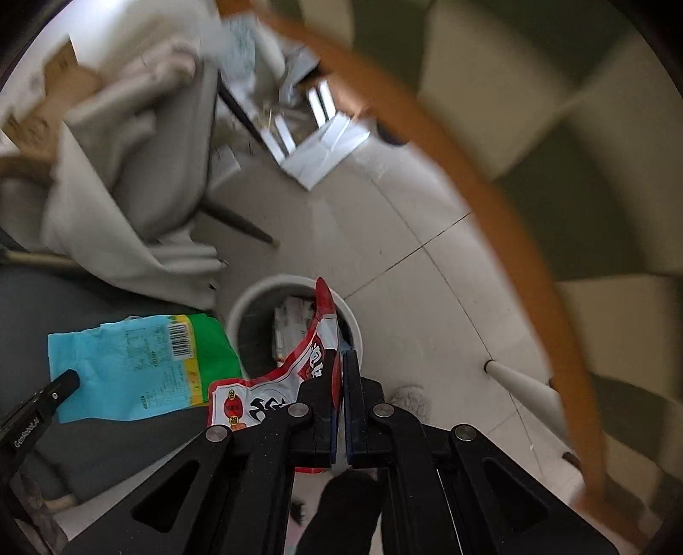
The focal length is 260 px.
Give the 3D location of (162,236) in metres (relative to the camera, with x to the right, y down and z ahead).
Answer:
(-0.281, -0.083, 0.340)

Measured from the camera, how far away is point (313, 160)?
0.690 meters

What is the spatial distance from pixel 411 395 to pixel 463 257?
0.388 m

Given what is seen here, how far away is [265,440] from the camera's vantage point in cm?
6.2

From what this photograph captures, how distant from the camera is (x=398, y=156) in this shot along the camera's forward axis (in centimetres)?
68.4

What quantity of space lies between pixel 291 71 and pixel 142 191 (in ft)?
1.873

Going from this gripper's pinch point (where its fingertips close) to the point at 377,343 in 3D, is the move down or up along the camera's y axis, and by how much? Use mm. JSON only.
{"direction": "down", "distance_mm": 103}

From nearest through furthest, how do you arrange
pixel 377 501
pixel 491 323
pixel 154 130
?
pixel 154 130, pixel 377 501, pixel 491 323

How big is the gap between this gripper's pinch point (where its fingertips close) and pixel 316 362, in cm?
1.3

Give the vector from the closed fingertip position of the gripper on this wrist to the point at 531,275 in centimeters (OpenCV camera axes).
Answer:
(12.8, -4.6, 1.4)

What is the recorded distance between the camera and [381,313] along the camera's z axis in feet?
2.199

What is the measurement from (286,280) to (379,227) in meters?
0.350

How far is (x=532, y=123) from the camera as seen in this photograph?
0.244ft

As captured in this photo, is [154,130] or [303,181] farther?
[303,181]

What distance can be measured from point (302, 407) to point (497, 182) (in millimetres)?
156

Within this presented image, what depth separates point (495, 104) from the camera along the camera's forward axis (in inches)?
3.41

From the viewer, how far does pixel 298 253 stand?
70.7cm

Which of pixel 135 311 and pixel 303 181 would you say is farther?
pixel 303 181

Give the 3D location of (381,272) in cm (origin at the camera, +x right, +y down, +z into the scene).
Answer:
(10.8, -4.3, 67.6)

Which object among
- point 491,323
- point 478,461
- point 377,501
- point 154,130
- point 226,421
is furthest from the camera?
point 491,323

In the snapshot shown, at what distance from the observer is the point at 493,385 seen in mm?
619

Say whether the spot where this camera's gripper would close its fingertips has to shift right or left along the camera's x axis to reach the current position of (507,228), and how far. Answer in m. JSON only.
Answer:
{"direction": "right", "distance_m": 0.108}

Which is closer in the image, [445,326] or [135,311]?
[135,311]

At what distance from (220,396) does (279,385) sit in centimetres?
5.5

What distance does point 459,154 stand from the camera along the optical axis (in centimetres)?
14.2

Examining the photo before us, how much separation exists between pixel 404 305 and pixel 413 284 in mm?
59

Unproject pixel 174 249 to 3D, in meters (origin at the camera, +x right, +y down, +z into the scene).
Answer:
(-0.335, -0.081, 0.450)
